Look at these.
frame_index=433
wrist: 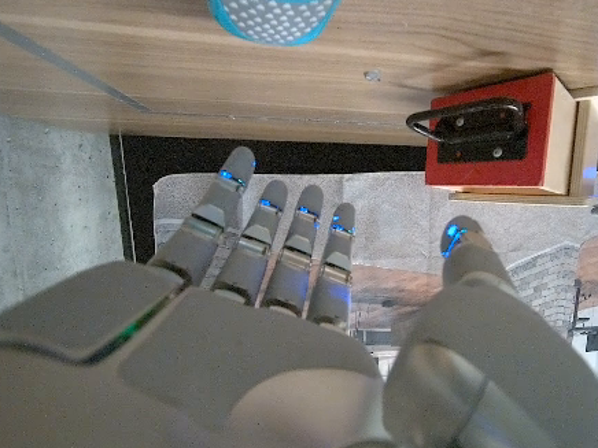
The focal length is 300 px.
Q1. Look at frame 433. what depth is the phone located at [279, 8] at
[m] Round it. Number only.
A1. 0.12

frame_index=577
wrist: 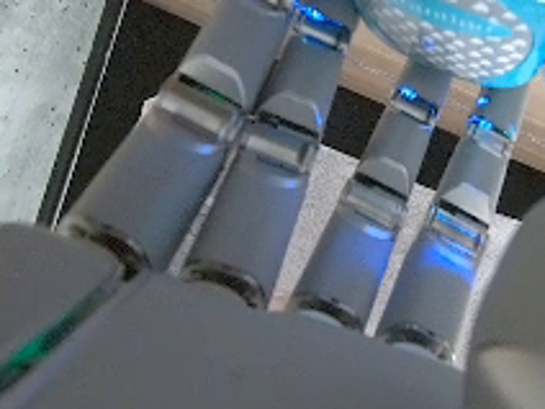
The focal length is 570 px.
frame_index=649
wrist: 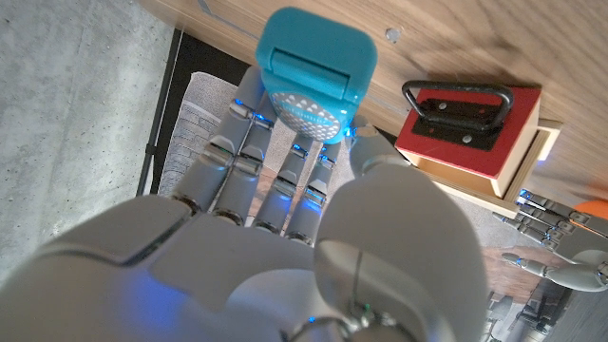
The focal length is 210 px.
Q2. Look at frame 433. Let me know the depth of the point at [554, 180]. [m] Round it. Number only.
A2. 0.27

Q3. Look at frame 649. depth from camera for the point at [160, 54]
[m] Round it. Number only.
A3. 0.69

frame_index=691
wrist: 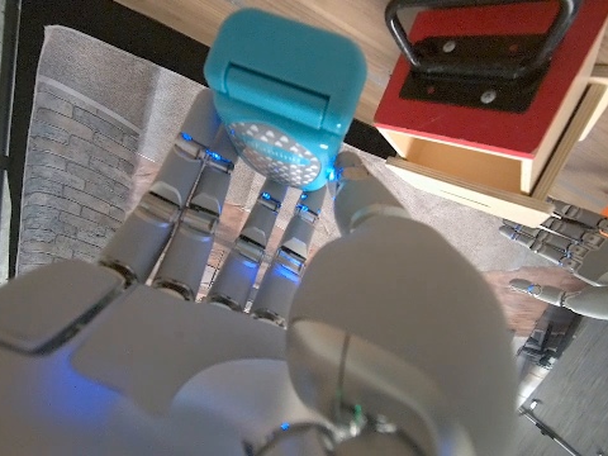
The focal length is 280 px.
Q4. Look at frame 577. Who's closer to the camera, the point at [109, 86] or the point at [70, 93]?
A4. point at [109, 86]

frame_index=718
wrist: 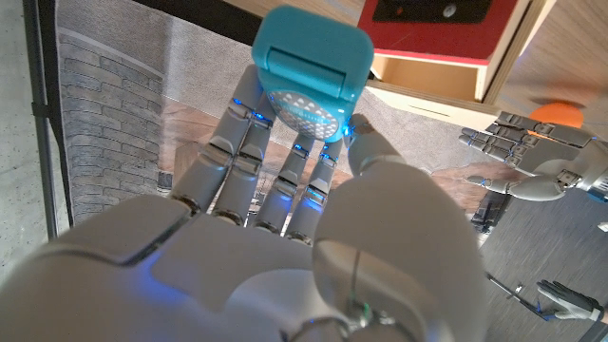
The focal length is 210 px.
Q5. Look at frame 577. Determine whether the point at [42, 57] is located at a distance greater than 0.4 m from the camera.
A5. yes

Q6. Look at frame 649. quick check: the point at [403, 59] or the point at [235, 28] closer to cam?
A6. point at [403, 59]

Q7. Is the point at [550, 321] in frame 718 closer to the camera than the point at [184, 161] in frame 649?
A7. no

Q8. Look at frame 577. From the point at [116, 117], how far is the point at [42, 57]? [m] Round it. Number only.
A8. 0.14

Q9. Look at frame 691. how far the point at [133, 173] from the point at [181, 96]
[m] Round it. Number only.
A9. 0.17

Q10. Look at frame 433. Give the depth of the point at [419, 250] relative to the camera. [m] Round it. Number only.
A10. 0.73

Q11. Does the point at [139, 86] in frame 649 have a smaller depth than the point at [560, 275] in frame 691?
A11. yes

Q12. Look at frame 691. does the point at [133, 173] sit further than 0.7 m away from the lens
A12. no

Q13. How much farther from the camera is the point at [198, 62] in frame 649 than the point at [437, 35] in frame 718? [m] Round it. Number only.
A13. 0.47

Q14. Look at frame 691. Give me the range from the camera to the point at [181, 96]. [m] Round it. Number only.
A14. 0.52

